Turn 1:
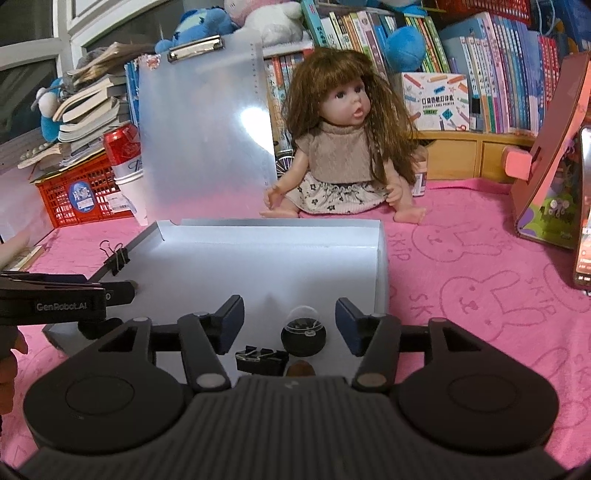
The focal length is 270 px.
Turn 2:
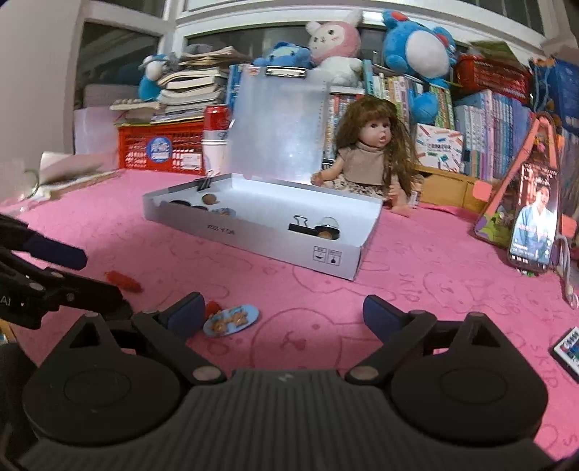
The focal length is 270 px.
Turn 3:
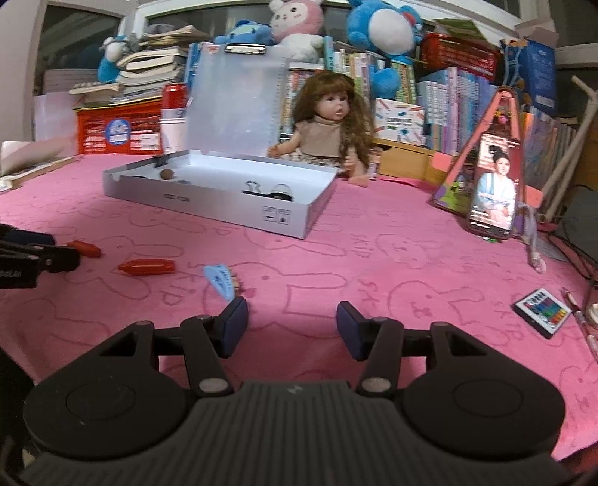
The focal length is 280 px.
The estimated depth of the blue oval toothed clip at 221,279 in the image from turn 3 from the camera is one hundred ninety millimetres.
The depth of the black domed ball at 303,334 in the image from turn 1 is one hundred eighty-eight millimetres.
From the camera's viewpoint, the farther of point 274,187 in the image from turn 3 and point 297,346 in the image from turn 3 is point 274,187 in the image from turn 3.
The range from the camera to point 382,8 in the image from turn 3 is five hundred one millimetres.
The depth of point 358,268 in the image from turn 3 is two hundred forty millimetres.
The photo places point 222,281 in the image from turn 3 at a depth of one hundred eighty-nine millimetres.
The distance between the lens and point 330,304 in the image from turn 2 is two hundred fifteen millimetres.
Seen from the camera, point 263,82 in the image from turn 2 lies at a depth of five hundred eighty-eight millimetres.
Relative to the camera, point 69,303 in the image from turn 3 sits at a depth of one hundred forty-four millimetres.
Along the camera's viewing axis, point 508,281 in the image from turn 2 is two hundred fifty-four millimetres out.
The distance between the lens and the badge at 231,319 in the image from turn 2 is one hundred eighty millimetres.
